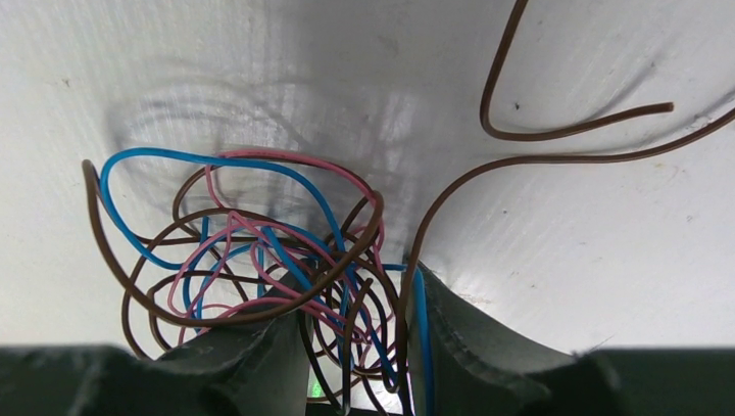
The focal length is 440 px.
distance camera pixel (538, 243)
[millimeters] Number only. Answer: 135
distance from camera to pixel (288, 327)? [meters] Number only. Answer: 0.089
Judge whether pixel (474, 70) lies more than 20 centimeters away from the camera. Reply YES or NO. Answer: NO
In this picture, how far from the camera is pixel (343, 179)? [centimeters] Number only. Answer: 11.9
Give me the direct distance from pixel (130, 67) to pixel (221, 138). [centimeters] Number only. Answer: 2.5
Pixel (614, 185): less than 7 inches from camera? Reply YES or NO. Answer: YES
